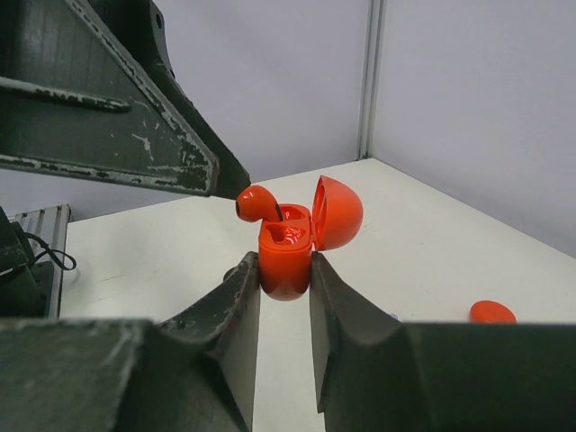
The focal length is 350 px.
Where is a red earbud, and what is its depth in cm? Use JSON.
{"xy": [256, 203], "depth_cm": 13.5}
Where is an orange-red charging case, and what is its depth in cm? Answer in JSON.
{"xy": [285, 261], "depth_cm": 12.3}
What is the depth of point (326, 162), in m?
0.94
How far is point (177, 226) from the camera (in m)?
0.62
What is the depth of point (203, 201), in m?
0.71
